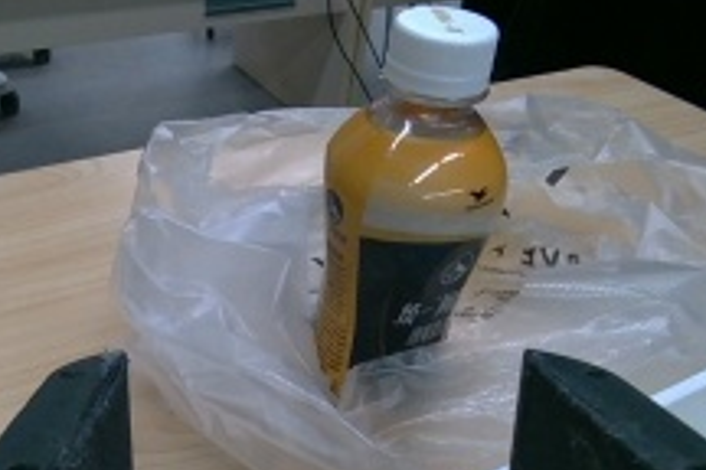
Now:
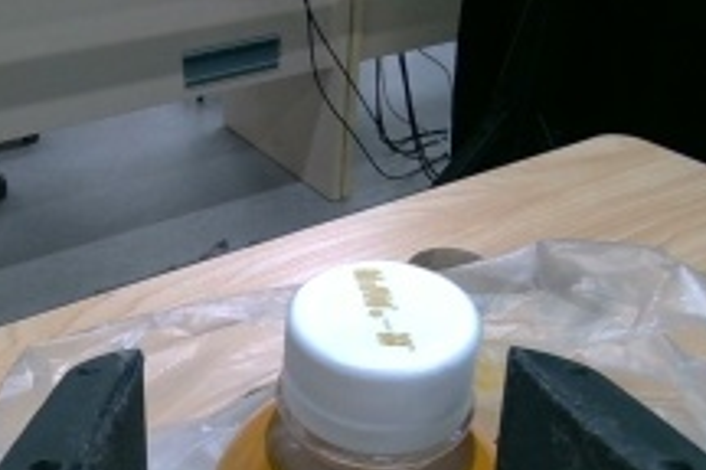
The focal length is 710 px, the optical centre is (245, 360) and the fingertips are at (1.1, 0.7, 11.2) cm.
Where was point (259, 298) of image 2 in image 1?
[324, 110]
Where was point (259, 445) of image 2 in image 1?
[362, 117]
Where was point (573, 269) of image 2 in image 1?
[552, 116]
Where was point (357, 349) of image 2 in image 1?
[434, 32]
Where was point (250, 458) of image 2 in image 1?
[354, 127]
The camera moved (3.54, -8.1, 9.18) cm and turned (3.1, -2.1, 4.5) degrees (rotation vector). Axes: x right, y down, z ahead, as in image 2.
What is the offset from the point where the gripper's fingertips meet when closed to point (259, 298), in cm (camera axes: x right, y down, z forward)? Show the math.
In image 1: (324, 110)
Lens distortion: small
Without the rotation = (324, 110) rotated by (-3.1, 2.1, -4.5) degrees = (331, 145)
Disparity in y = 145 - 298 = -153 px
Pixels from centre = 145 - 360 = -215 px
Depth = (focal length × move down - pixels from centre × move ahead) / disparity = (710 × (-8.1) - (-215) × 9.18) / (-153) = (-5751 - (-1973.7)) / (-153) = -3777.3 / (-153) = 24.7 cm
Right of the camera = (x - centre x) × depth / focal length = (259 - 245) × 24.7 / 710 = 0.5 cm
Down from the camera = (y - centre y) × depth / focal length = (298 - 360) × 24.7 / 710 = -2.2 cm
Offset = (right, down, depth) - fingertips = (0.5, -2.2, 24.7) - (1.1, 0.7, 11.2) = (-0.6, -2.9, 13.5) cm
Between the fingers? no
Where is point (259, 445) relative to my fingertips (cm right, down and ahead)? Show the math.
In image 1: (362, 117)
Lens distortion: small
Without the rotation = (362, 117) rotated by (-3.1, 2.1, -4.5) degrees = (369, 149)
Disparity in y = 149 - 445 = -296 px
Pixels from centre = 149 - 360 = -211 px
Depth = (focal length × move down - pixels from centre × move ahead) / disparity = (710 × (-8.1) - (-211) × 9.18) / (-296) = (-5751 - (-1936.98)) / (-296) = -3814.02 / (-296) = 12.9 cm
Right of the camera = (x - centre x) × depth / focal length = (259 - 245) × 12.9 / 710 = 0.3 cm
Down from the camera = (y - centre y) × depth / focal length = (445 - 360) × 12.9 / 710 = 1.5 cm
Offset = (right, down, depth) - fingertips = (0.3, 1.5, 12.9) - (1.1, 0.7, 11.2) = (-0.8, 0.8, 1.7) cm
Between the fingers? maybe
